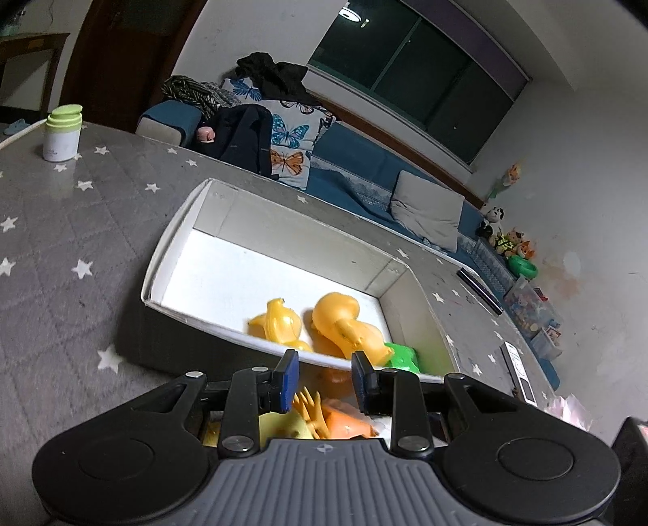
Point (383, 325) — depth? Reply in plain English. 1.3 ft.
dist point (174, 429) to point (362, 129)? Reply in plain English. Looks like 7.7 ft.
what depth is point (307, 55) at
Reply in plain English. Around 4.8 ft.
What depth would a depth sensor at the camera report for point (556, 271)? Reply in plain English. About 5.9 ft from the camera.
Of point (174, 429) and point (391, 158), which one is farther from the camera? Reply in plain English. Probably point (391, 158).
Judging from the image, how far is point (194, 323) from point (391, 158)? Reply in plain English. They're about 6.7 ft apart.
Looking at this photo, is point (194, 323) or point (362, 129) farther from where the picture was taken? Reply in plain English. Point (362, 129), by depth.
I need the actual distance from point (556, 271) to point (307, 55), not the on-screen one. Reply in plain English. My estimate is 7.6 ft.
